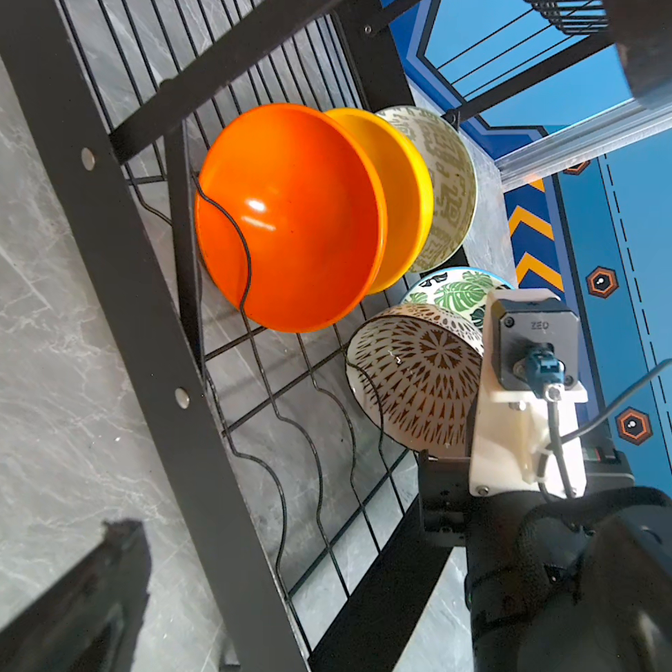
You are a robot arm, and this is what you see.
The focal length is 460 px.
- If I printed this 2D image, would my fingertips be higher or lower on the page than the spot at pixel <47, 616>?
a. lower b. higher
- b
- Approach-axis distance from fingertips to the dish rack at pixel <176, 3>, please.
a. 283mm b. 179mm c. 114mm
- a
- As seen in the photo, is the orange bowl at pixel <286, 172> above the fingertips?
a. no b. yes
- b
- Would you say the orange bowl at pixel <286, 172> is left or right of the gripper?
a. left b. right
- a
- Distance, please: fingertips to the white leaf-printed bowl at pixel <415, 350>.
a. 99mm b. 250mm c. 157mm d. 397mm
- b
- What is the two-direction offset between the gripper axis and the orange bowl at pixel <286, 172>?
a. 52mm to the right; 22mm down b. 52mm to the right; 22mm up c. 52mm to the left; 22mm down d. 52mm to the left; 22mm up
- d
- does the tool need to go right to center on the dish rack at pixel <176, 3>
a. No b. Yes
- a
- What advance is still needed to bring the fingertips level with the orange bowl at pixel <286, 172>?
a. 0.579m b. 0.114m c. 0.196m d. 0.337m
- c
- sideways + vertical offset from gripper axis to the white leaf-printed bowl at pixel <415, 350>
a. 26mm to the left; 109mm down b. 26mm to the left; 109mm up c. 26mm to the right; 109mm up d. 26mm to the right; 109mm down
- d
